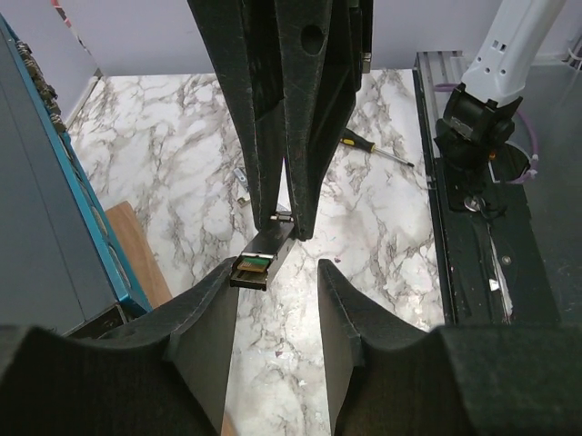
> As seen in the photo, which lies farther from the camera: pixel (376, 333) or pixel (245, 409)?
Pixel (245, 409)
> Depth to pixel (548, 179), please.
About 55.6 centimeters
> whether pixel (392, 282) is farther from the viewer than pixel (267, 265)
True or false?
True
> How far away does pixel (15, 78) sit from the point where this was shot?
About 29.2 centimeters
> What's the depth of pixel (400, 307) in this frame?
About 47.0 centimeters
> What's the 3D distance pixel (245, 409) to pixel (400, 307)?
About 23.1 centimeters
